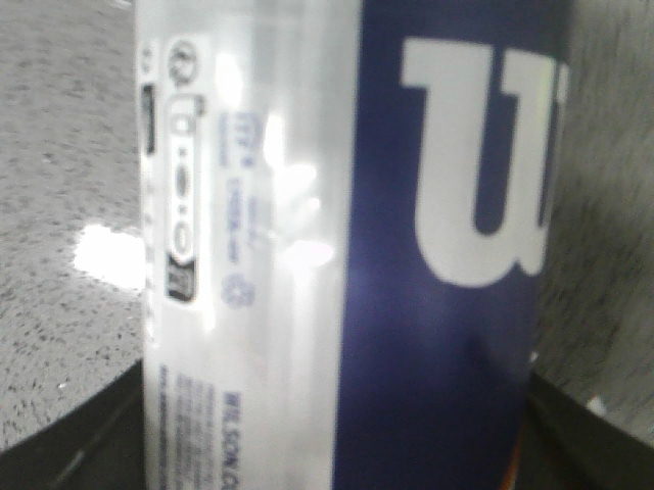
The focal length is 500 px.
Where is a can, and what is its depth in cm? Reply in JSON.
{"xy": [347, 256], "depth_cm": 6.4}
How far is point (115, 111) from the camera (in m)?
0.194
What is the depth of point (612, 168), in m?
0.183
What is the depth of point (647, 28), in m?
0.177
